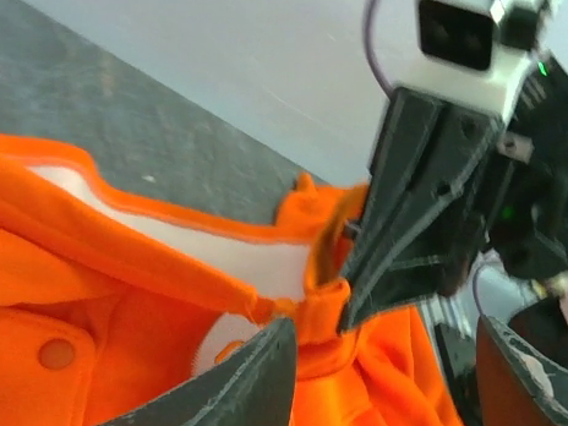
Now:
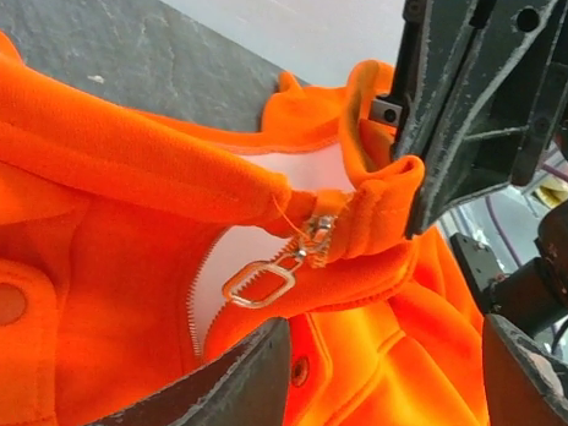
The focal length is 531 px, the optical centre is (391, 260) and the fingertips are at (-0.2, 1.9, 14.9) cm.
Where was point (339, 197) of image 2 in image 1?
[289, 304]
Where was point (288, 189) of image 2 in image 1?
[255, 296]
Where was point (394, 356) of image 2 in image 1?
[356, 425]
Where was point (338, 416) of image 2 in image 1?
out of view
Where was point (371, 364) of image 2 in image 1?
out of view
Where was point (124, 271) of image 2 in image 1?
[147, 337]
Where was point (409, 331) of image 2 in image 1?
[376, 403]
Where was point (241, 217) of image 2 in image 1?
[230, 308]
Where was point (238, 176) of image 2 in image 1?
[224, 284]
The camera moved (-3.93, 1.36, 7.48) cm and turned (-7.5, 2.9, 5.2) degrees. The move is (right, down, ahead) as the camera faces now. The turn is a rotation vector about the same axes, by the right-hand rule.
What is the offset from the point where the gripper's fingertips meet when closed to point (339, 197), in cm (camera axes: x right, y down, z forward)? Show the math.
Same point in image 1: (289, 304)
Lens distortion: small
Without the rotation = (289, 304) rotated by (7.5, -2.9, -5.2) degrees = (263, 245)
Disparity in x = 263 - 339 = -76 px
Pixels from centre = 263 - 391 = -128 px
Depth = (focal length · move right - pixels from centre · move ahead) / disparity = (531 · (-3.93) - (-128) · 7.48) / (-76) = (-2086.83 - (-957.44)) / (-76) = -1129.39 / (-76) = 14.9 cm
Right of the camera = (x - centre x) · depth / focal length = (339 - 391) · 14.9 / 531 = -1.5 cm
Down from the camera = (y - centre y) · depth / focal length = (197 - 260) · 14.9 / 531 = -1.8 cm
From the fingertips = (right, down, depth) - fingertips = (-1.5, -1.8, 14.9) - (-0.2, 1.9, 14.9) = (-1.3, -3.7, 0.0) cm
Between the fingers? no
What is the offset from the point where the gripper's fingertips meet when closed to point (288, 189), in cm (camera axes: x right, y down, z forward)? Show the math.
Same point in image 1: (255, 296)
Lens distortion: small
Without the rotation = (255, 296) rotated by (7.5, -2.9, -5.2) degrees = (227, 240)
Disparity in x = 227 - 288 = -61 px
Pixels from centre = 227 - 391 = -164 px
Depth = (focal length · move right - pixels from centre · move ahead) / disparity = (531 · (-3.93) - (-164) · 7.48) / (-61) = (-2086.83 - (-1226.72)) / (-61) = -860.11 / (-61) = 14.1 cm
Right of the camera = (x - centre x) · depth / focal length = (288 - 391) · 14.1 / 531 = -2.7 cm
Down from the camera = (y - centre y) · depth / focal length = (189 - 260) · 14.1 / 531 = -1.9 cm
From the fingertips = (right, down, depth) - fingertips = (-2.7, -1.9, 14.1) - (-0.2, 1.9, 14.9) = (-2.5, -3.8, -0.8) cm
Between the fingers? no
